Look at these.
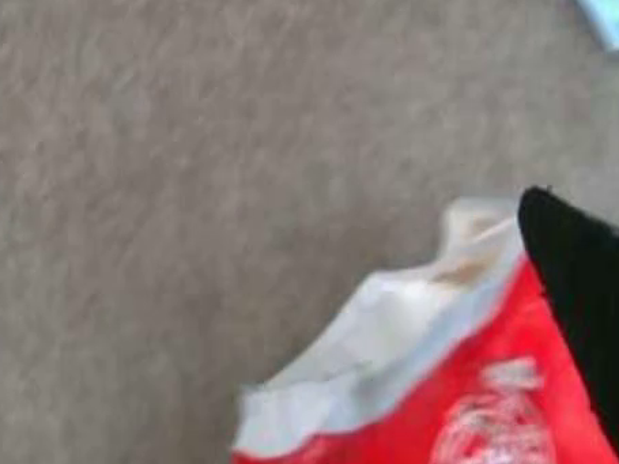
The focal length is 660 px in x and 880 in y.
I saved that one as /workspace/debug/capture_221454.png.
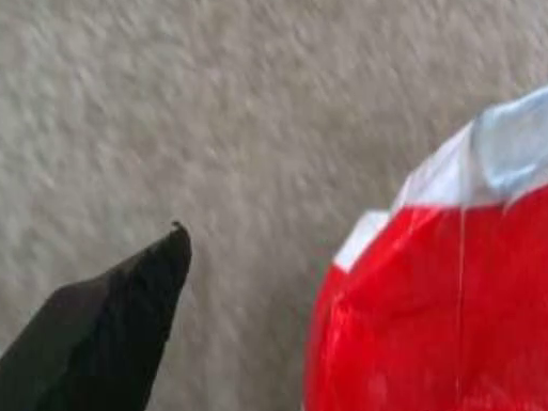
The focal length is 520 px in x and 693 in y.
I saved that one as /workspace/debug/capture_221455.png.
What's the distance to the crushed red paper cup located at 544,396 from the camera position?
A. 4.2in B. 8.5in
A.

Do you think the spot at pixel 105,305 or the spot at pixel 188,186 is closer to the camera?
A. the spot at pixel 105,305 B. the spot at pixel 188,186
A.

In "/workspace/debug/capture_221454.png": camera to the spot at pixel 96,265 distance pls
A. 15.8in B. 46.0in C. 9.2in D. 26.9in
C.

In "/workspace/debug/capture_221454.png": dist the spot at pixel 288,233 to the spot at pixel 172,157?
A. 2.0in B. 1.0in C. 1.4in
A.

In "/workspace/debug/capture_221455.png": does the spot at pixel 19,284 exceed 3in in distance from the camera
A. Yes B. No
A.

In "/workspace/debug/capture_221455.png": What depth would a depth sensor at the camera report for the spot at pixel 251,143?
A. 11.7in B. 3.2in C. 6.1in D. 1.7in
C.

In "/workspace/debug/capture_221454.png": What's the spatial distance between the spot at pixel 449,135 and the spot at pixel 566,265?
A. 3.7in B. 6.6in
B.

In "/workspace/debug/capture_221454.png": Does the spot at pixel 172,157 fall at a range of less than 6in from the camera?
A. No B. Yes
A.

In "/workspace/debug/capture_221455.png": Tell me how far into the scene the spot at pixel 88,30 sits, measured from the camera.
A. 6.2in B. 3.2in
A.

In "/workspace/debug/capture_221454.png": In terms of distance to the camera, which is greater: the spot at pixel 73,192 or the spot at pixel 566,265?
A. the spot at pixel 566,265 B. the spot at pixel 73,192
B.

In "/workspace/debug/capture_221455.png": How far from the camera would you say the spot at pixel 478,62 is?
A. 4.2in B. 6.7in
B.

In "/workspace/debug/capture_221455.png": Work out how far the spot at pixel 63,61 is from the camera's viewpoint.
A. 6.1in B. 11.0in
A.

